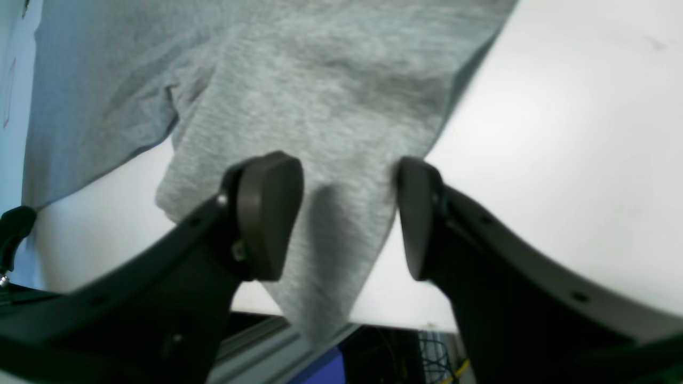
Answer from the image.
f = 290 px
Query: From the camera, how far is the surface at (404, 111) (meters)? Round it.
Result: 0.12
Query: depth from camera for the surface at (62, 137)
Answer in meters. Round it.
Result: 0.32
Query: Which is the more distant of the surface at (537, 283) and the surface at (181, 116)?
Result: surface at (181, 116)
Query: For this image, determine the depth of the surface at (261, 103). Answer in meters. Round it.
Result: 0.16
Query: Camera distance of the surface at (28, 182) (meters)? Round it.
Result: 0.41
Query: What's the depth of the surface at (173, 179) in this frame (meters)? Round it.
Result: 0.17
